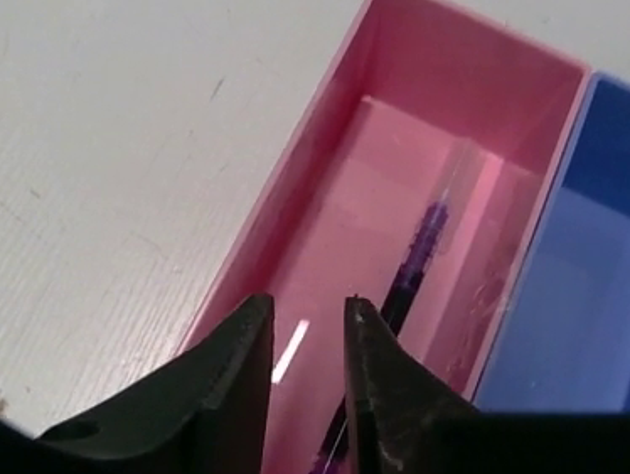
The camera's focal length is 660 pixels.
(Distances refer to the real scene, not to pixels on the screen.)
(1) How far is the spot at column 272, row 17 from the spot at column 570, row 183? Reply in plain English.
Solution: Close to 0.143 meters.
(2) distance camera the spot at column 533, row 365
Reply in plain English.
Solution: Somewhere near 0.243 meters.
(3) Report the depth value at the spot at column 272, row 17. Reply in plain English.
Solution: 0.285 meters or so.
